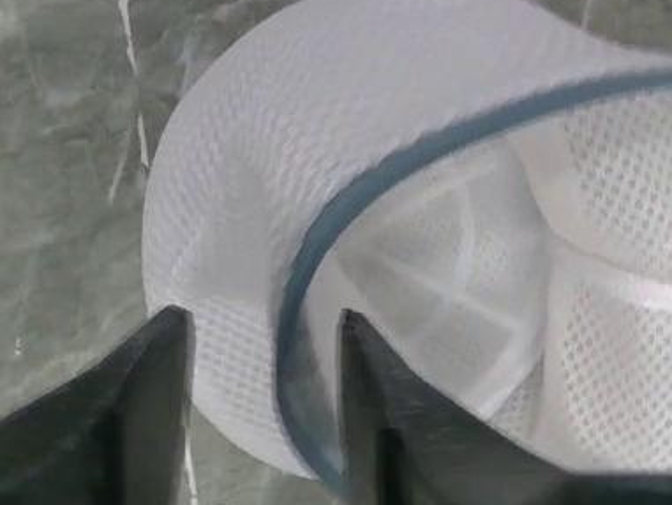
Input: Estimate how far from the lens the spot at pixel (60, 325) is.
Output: 245 mm
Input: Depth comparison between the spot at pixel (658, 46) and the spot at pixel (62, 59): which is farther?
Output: The spot at pixel (658, 46)
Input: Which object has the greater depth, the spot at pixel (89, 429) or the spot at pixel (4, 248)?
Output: The spot at pixel (4, 248)
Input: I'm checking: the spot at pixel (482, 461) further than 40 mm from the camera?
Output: Yes
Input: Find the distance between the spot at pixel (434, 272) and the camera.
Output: 273 mm
